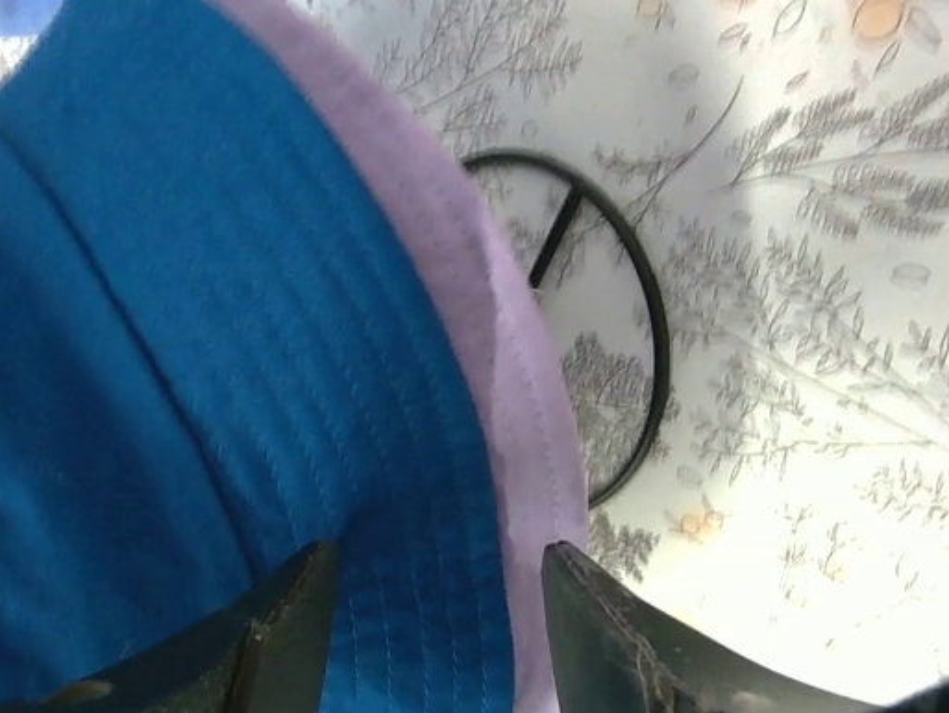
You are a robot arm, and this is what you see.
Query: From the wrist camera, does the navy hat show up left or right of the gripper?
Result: left
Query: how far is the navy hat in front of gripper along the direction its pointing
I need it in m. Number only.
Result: 0.019
